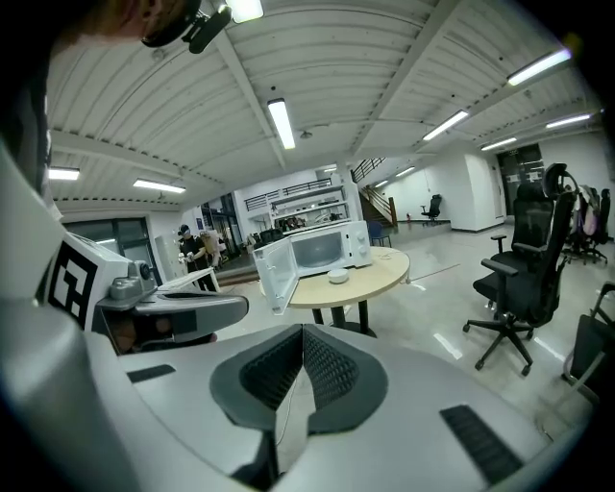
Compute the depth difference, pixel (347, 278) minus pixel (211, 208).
-13.3 feet
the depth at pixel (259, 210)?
15.3 feet
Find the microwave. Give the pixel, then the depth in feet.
(328, 248), 3.4 feet
